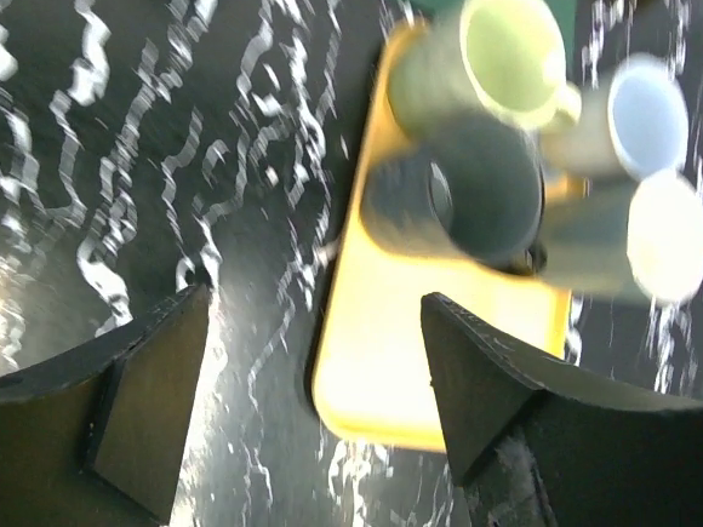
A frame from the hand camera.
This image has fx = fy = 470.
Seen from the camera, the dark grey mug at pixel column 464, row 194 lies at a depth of 346mm.
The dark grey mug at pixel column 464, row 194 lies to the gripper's right.
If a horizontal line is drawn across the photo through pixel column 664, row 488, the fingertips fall above it.
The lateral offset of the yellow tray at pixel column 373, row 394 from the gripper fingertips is 38mm to the right.
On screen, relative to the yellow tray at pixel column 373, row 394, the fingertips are higher.
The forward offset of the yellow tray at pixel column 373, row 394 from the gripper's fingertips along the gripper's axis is 52mm.
